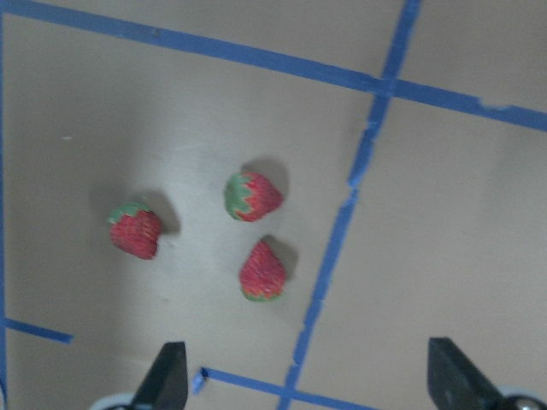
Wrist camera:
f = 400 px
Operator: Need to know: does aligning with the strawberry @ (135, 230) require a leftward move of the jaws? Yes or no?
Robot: yes
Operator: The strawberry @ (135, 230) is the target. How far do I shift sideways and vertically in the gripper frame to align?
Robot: left by 99 mm and up by 34 mm
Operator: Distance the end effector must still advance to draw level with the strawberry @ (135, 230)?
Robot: 88 mm
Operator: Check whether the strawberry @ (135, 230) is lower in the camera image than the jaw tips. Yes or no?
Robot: no
